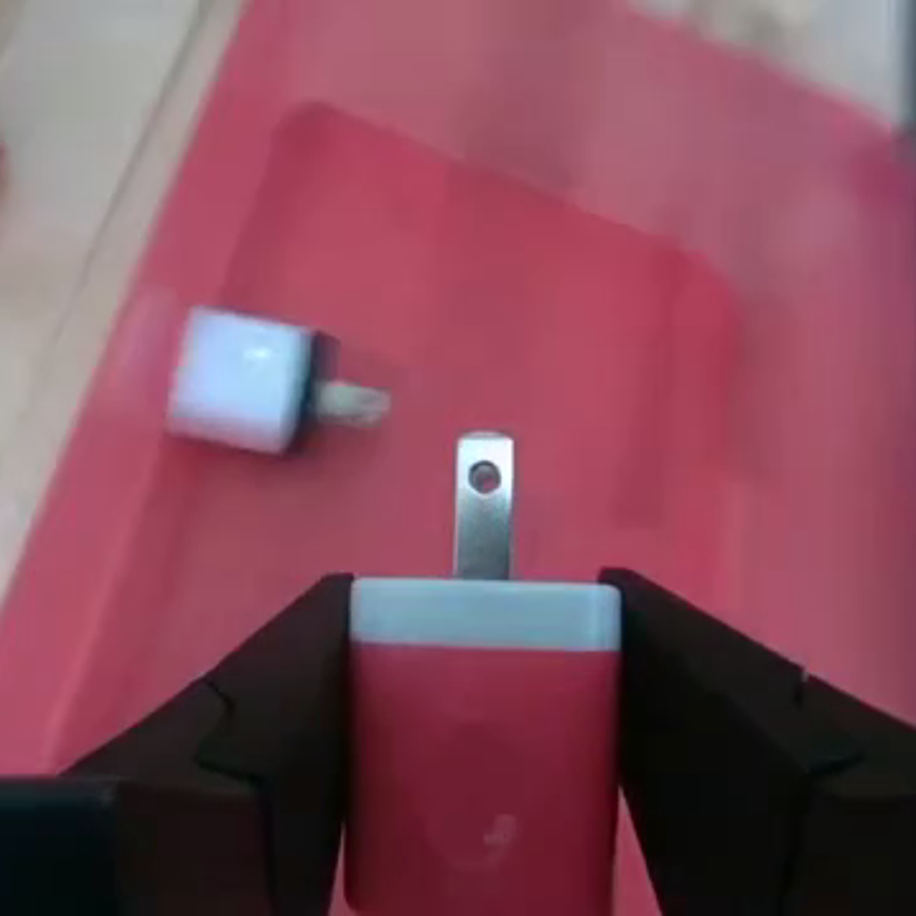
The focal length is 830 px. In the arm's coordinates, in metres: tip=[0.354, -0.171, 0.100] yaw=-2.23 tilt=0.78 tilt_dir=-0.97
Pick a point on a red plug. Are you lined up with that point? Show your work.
Red plug: at (484, 739)
Going straight down, the gripper lands at: (484, 610)
Error right in the picture ≈ -0.009 m
Error up in the picture ≈ -0.018 m
Picture right, in the arm's axes = (cos(yaw), sin(yaw)) = (cos(-2.23), sin(-2.23)) = (-0.612, -0.790)
Picture up, in the arm's axes = (-sin(yaw), cos(yaw)) = (0.790, -0.612)
Move = error right × picture right + error up × picture up = -0.009 × (-0.612, -0.790) + (-0.018) × (0.790, -0.612) = (-0.009, 0.018) m
New position = tip + move = (0.354, -0.171) + (-0.009, 0.018) = (0.345, -0.153) m
Distance to move = √((-0.009)² + 0.018²) = 0.02012 m
Lined up (within 0.02 m)? 0.02012 ≥ 0.02, so no
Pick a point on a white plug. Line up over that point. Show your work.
White plug: at (245, 382)
Going straight down, the gripper lands at: (484, 610)
Error right in the picture ≈ -0.029 m
Error up in the picture ≈ 0.066 m
Picture right, in the arm's axes = (cos(yaw), sin(yaw)) = (cos(-2.23), sin(-2.23)) = (-0.612, -0.790)
Picture up, in the arm's axes = (-sin(yaw), cos(yaw)) = (0.790, -0.612)
Move = error right × picture right + error up × picture up = -0.029 × (-0.612, -0.790) + 0.066 × (0.790, -0.612) = (0.070, -0.017) m
New position = tip + move = (0.354, -0.171) + (0.070, -0.017) = (0.424, -0.188) m
Distance to move = √(0.070² + (-0.017)²) = 0.072 m
Lined up to begin with (within 0.02 m)? 0.072 ≥ 0.02, so no
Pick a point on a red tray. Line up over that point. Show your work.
Red tray: at (736, 382)
Going straight down, the gripper lands at: (484, 610)
Error right in the picture ≈ 0.132 m
Error up in the picture ≈ 0.104 m
Picture right, in the arm's axes = (cos(yaw), sin(yaw)) = (cos(-2.23), sin(-2.23)) = (-0.612, -0.790)
Picture up, in the arm's axes = (-sin(yaw), cos(yaw)) = (0.790, -0.612)
Move = error right × picture right + error up × picture up = 0.132 × (-0.612, -0.790) + 0.104 × (0.790, -0.612) = (0.001, -0.168) m
New position = tip + move = (0.354, -0.171) + (0.001, -0.168) = (0.355, -0.339) m
Distance to move = √(0.001² + (-0.168)²) = 0.168 m
Lined up to begin with (within 0.02 m)? 0.168 ≥ 0.02, so no
